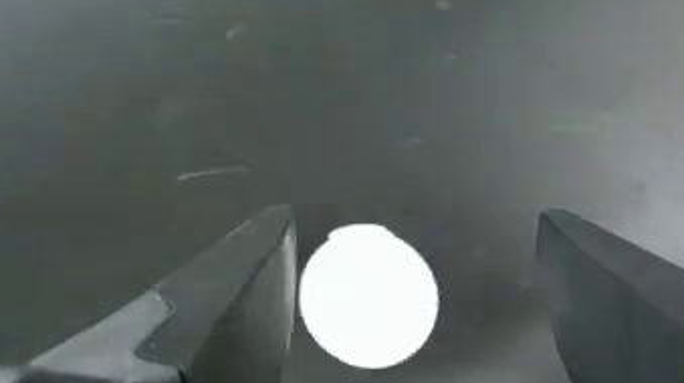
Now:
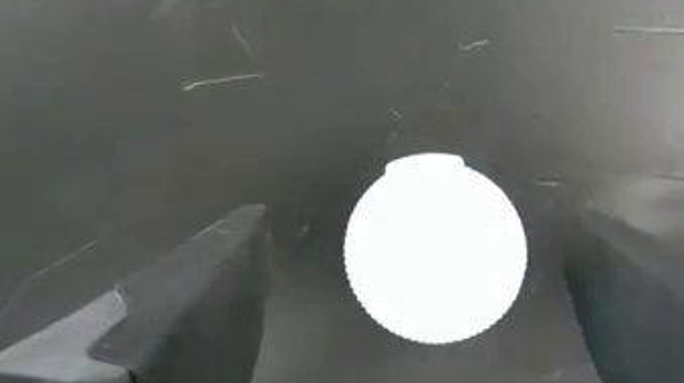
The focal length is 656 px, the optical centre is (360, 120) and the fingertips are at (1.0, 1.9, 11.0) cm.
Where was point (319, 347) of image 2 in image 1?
out of view
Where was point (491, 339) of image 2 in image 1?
[424, 373]
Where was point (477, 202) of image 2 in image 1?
[397, 256]
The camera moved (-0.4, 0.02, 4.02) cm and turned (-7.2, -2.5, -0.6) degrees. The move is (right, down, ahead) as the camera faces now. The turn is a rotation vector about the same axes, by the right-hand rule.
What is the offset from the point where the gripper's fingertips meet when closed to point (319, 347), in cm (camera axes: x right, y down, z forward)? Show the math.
In image 1: out of view, so can't triangulate
Depth by eye ≈ 16.4 cm
Right of the camera = (x − centre x) × depth / focal length = (319 − 360) × 16.4 / 656 = -1.0 cm
Down from the camera = (y − centre y) × depth / focal length = (347 − 120) × 16.4 / 656 = 5.7 cm
Offset = (right, down, depth) − fingertips = (-1.0, 5.7, 16.4) − (1.0, 1.9, 11.0) = (-2.0, 3.8, 5.4) cm
Would closing now pinch that exact spot? no
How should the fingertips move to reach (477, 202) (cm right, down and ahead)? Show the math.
In image 1: (397, 256)
Lens distortion: small
With the camera's turn undone = (397, 256) rotated by (7.2, 2.5, 0.6) degrees = (424, 173)
Shift in x = 424 − 477 = -53 px
Pixels from centre = 424 − 360 = 64 px
Depth = (focal length × move right − pixels from centre × move ahead) / shift = (656 × (-0.4) − 64 × 4.02) / (-53) = (-262.4 − 257.28) / (-53) = -519.68 / (-53) = 9.8 cm
Right of the camera = (x − centre x) × depth / focal length = (477 − 360) × 9.8 / 656 = 1.7 cm
Down from the camera = (y − centre y) × depth / focal length = (202 − 120) × 9.8 / 656 = 1.2 cm
Offset = (right, down, depth) − fingertips = (1.7, 1.2, 9.8) − (1.0, 1.9, 11.0) = (0.7, -0.7, -1.2) cm
Would closing now pinch that exact spot? maybe
